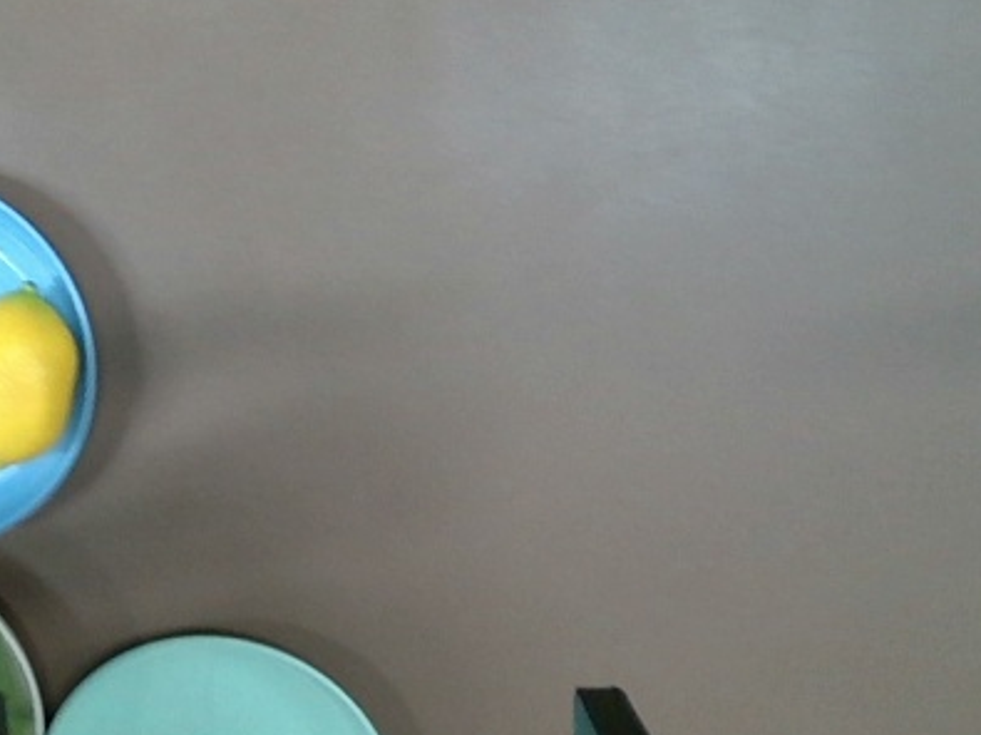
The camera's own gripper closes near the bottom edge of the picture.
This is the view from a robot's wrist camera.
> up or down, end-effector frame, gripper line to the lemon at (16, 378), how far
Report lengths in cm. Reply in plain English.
In the tool frame, the up-or-down offset from the tool line to the lemon at (16, 378) is 1.5 centimeters up.
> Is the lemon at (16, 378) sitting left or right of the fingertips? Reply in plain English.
The lateral correction needed for the lemon at (16, 378) is to the left.
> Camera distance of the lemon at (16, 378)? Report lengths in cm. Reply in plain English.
From the viewpoint of this photo, the lemon at (16, 378) is 45.1 centimeters away.
